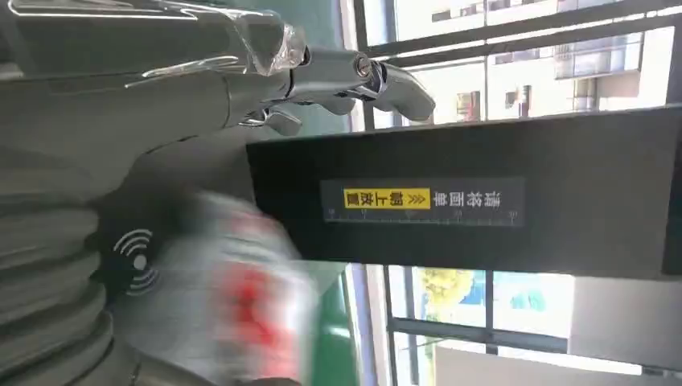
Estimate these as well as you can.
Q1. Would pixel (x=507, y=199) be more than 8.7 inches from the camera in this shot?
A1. Yes

